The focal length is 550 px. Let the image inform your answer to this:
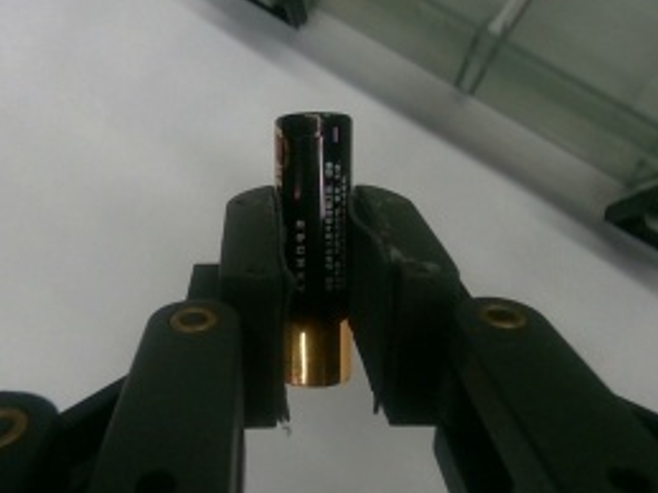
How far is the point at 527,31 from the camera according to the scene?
14.8cm

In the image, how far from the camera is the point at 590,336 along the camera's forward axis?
5.80 inches

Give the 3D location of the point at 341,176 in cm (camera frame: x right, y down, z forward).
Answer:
(0.2, -1.1, 9.0)

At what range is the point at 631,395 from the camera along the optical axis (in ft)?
0.481

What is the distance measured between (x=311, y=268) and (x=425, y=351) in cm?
2.5

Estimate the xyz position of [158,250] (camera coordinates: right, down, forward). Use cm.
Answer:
(-5.0, 0.1, 15.6)

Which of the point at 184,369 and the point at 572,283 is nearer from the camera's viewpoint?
the point at 184,369

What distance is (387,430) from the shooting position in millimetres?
151

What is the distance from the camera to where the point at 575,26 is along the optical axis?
14.8 cm

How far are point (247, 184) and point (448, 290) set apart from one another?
8.7 centimetres

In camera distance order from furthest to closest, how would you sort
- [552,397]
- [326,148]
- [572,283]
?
1. [572,283]
2. [326,148]
3. [552,397]

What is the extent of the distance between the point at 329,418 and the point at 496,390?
0.095 metres

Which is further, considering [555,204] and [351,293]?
[555,204]

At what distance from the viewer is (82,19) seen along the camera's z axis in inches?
6.25

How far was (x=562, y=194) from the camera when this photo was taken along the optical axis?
0.485ft

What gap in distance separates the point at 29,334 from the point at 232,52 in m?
0.104

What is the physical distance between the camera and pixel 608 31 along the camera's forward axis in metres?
0.147

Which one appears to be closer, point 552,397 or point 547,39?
point 552,397

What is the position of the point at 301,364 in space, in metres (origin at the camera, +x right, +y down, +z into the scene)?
(-0.005, 0.021, 0.098)

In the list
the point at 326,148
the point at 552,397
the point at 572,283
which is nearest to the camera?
the point at 552,397

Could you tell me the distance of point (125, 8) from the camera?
6.20 inches

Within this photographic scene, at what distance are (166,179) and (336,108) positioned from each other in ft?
0.172
